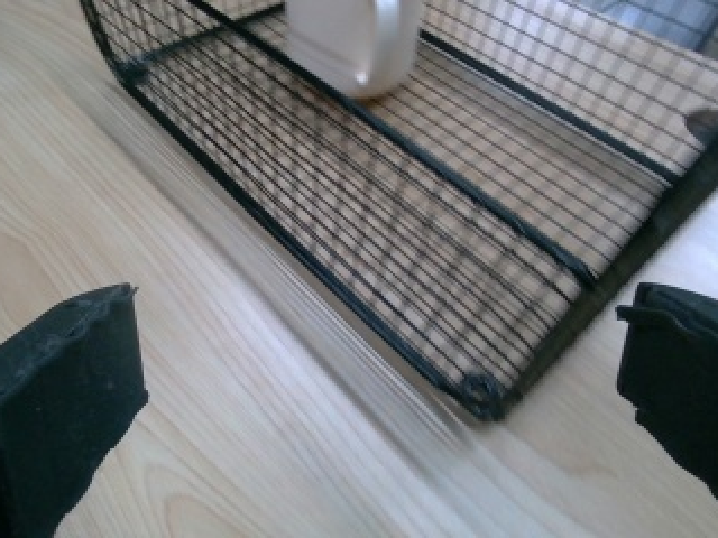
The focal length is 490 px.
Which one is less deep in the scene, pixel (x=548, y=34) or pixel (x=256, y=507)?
Pixel (x=256, y=507).
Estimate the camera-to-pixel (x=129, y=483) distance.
0.177 m.
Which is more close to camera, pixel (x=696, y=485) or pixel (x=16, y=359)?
Pixel (x=16, y=359).
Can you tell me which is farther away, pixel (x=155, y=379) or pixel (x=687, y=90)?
Pixel (x=687, y=90).
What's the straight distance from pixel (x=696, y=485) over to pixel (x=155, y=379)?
0.220 m.
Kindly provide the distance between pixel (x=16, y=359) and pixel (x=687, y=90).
0.410 m.
